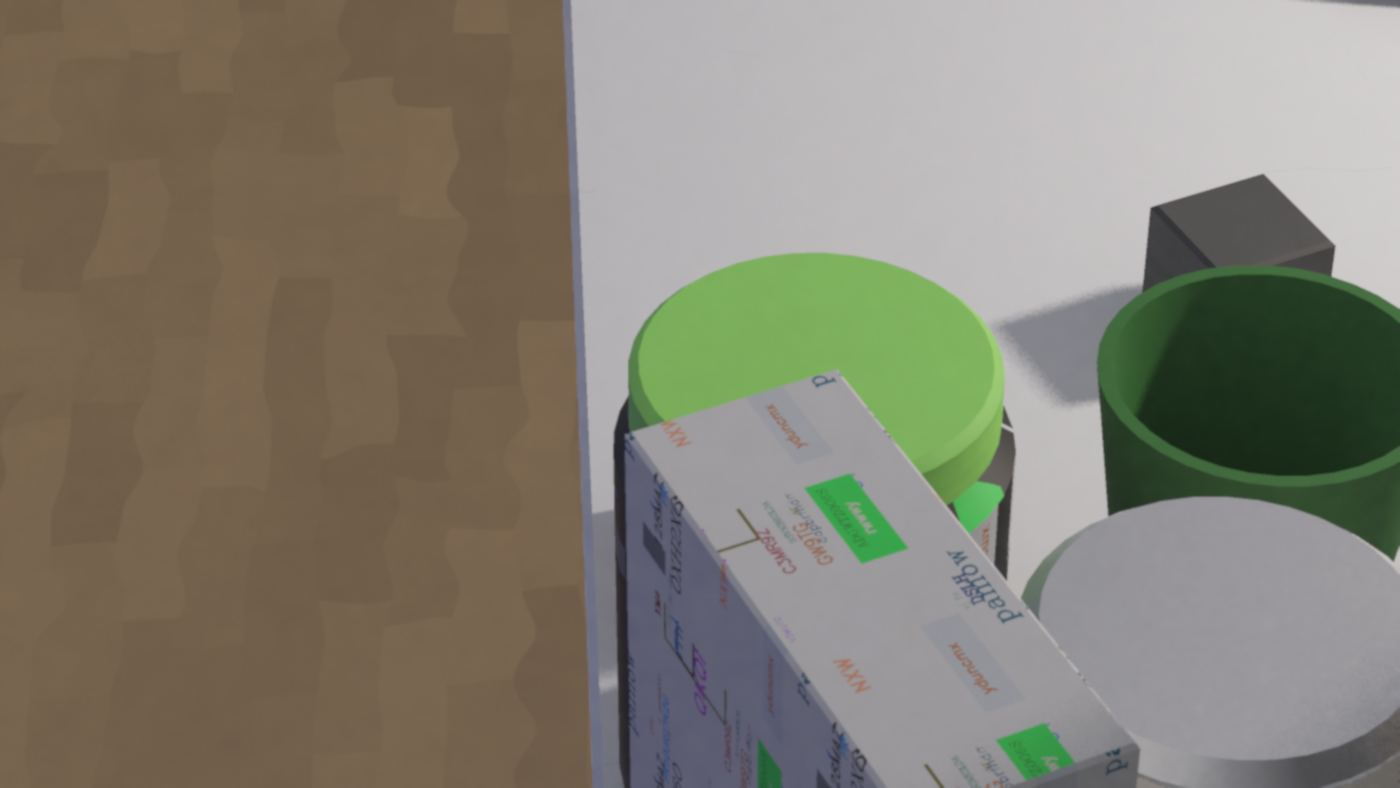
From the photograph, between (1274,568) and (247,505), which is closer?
(1274,568)

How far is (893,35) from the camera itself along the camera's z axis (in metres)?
0.975

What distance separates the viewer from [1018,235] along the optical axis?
0.908m

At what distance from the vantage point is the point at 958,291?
89.1cm

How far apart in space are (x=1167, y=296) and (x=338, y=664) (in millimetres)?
1124

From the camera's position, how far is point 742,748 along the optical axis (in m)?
0.579

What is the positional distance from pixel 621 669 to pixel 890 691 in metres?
0.198

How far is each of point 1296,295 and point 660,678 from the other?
211 mm

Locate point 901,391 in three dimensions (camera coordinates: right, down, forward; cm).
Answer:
(3.7, 0.0, 69.1)

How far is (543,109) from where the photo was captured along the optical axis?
2.199 metres

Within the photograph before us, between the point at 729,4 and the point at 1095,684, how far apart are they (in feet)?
1.284

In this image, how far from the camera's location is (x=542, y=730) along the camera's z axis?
1.801 meters

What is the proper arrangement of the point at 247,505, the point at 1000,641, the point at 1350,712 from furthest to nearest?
1. the point at 247,505
2. the point at 1350,712
3. the point at 1000,641

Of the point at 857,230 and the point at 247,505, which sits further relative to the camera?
the point at 247,505

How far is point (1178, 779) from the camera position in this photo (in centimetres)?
61.7

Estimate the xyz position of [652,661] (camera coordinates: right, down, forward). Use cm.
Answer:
(-0.8, 4.3, 60.9)

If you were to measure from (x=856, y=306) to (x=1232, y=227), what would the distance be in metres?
0.177

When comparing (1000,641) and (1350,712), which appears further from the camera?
(1350,712)

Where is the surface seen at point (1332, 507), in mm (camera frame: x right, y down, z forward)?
(121, 22, 716)

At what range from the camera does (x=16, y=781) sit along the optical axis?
1.775 meters

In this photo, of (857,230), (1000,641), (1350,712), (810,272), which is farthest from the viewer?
(857,230)

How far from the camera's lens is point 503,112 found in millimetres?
2197

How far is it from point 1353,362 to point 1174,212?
0.361 ft
